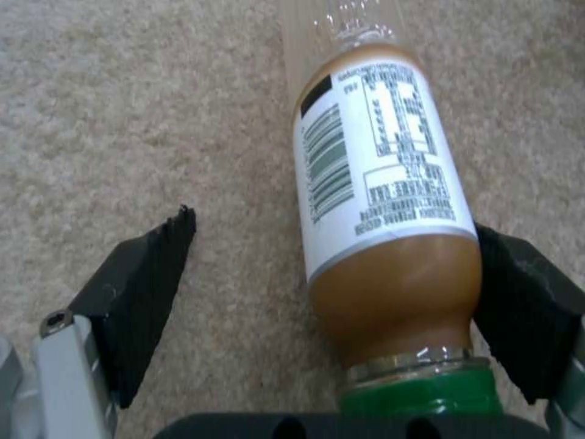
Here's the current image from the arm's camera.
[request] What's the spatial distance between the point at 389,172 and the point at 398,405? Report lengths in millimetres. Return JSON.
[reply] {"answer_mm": 45}
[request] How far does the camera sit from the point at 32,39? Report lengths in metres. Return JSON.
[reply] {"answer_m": 0.152}
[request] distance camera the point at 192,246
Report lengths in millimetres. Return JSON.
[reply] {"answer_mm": 118}
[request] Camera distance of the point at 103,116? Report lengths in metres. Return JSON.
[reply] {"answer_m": 0.137}
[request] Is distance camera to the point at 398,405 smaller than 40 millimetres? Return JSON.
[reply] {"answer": false}
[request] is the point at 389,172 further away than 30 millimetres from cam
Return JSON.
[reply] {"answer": true}
